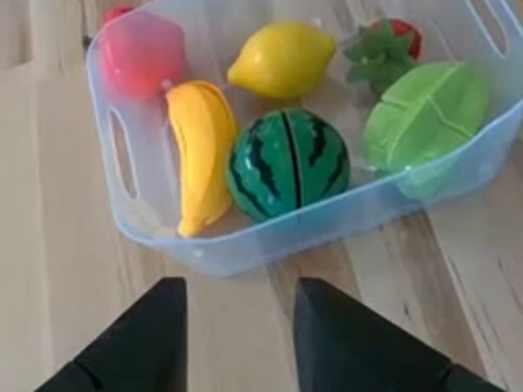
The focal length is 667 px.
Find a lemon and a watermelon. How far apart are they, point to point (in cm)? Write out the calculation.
Lemon: pixel (281, 60), depth ≈ 35.7 cm
Watermelon: pixel (288, 163), depth ≈ 32.6 cm
Gap across the image ≈ 5.7 cm
Depth gap = 35.7 − 32.6 = 3.1 cm
Distance = √(gap across the image² + depth gap²) = √(5.7² + 3.1²) = 6.5 cm
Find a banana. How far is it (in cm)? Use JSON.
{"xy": [197, 151], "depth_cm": 35.2}
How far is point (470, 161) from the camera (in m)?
0.302
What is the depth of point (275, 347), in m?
0.340
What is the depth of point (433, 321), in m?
0.320
